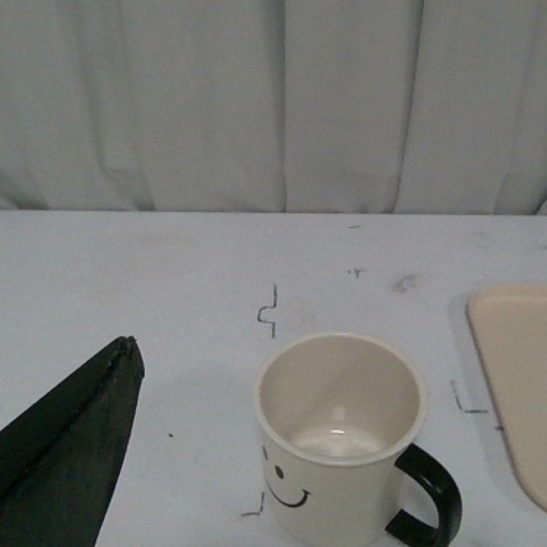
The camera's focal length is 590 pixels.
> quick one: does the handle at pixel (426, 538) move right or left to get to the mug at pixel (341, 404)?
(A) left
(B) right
A
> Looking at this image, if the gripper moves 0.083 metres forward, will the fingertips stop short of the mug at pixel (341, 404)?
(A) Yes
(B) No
A
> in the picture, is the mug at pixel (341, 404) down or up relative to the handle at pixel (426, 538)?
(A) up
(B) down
A
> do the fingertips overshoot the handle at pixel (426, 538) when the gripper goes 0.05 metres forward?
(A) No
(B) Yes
A
